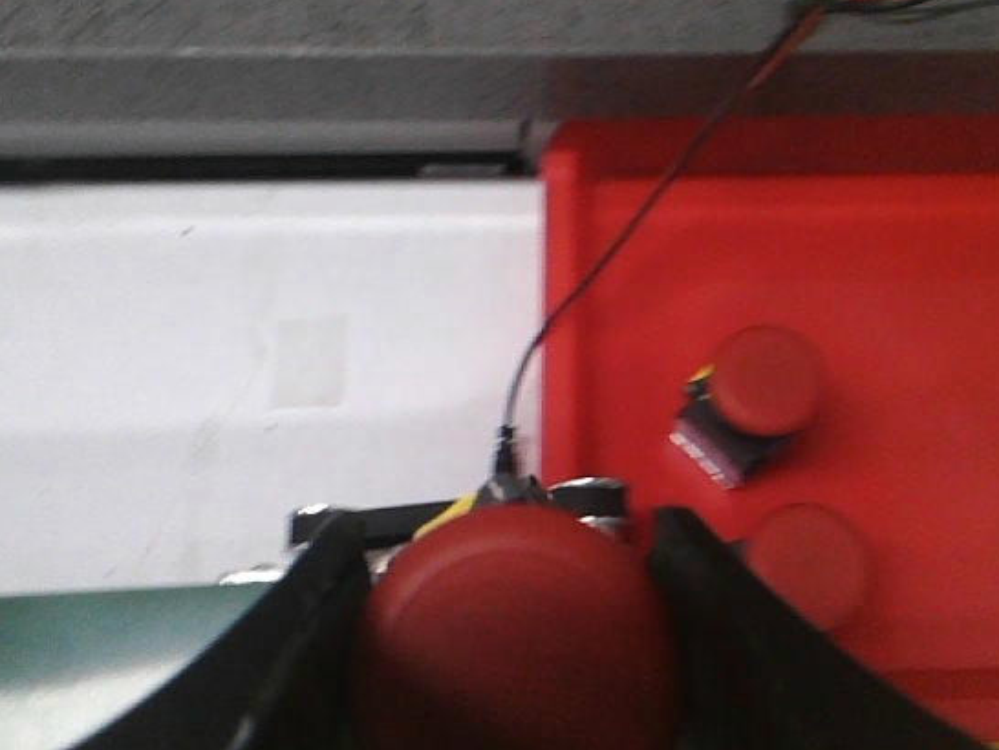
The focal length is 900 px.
**The camera is staying still. Which way should the red button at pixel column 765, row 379 move so it's centred from side to side in the photo?**
left

**The red button is the target. Which way does the red plastic tray at pixel column 924, row 246 have to move in the image to reach it, right or left?**
left

**quick one: in the image, would the red plastic tray at pixel column 924, row 246 go down or up to get to the red button?**
down

**Is the red button too wide to fit in a gripper that opens to 80 millimetres? Return a boolean.**
false

